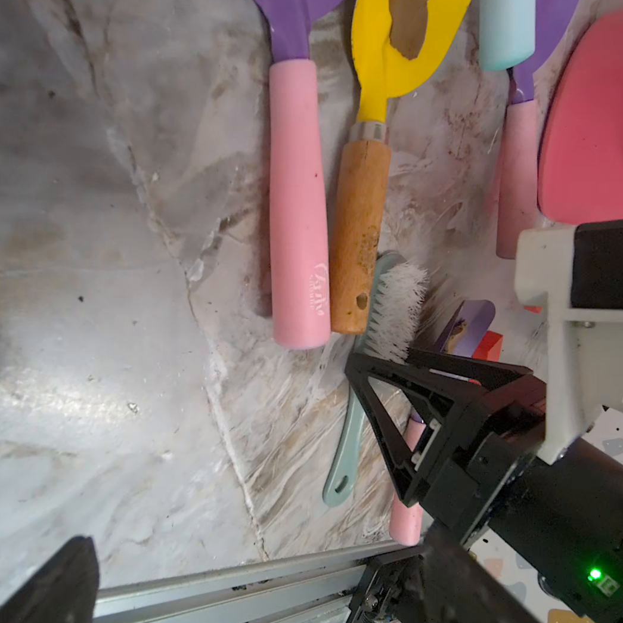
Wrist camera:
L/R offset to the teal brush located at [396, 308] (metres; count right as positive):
+0.084
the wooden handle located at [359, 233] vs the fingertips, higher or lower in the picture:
higher
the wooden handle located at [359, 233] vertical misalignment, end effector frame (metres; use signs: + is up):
+0.042
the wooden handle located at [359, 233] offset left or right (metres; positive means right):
+0.044
